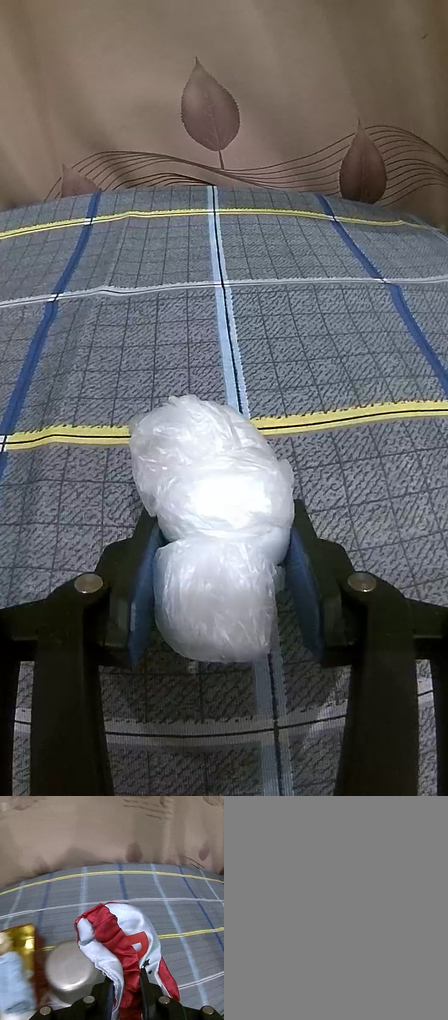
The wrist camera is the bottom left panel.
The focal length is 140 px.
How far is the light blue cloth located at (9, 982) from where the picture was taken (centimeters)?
around 14.7 cm
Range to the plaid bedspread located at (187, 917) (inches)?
around 12.6 in
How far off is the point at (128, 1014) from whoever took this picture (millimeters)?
around 84 mm
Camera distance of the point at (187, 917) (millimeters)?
around 317 mm
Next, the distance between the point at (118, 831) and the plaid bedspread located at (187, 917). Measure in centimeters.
around 29.5 cm
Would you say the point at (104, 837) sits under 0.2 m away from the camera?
no
